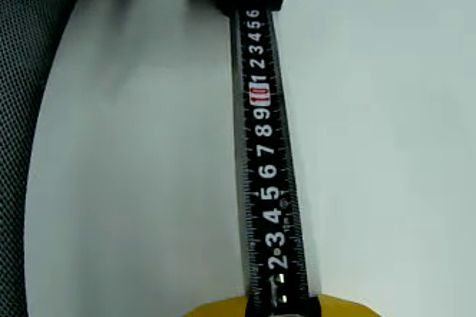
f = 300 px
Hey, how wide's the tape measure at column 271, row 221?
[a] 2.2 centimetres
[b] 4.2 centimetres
[a]
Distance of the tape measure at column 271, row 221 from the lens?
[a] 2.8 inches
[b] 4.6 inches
[b]
